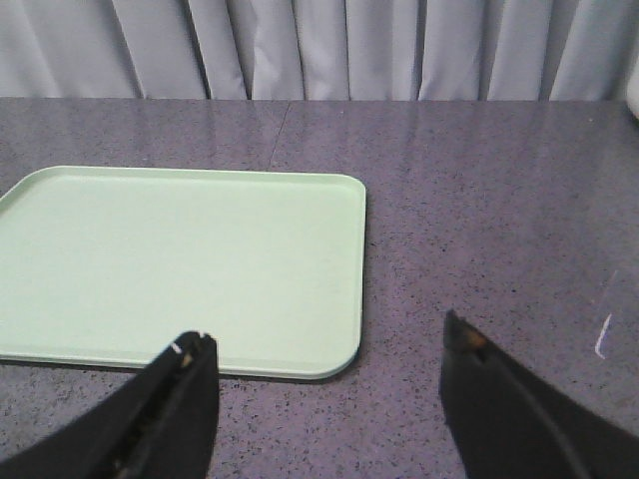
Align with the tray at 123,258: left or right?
left

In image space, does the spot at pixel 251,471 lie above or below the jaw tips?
below

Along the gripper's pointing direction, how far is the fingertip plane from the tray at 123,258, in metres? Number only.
0.303

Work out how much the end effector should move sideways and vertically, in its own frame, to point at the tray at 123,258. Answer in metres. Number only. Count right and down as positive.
[-0.177, 0.109]

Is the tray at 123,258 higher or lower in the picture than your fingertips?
higher

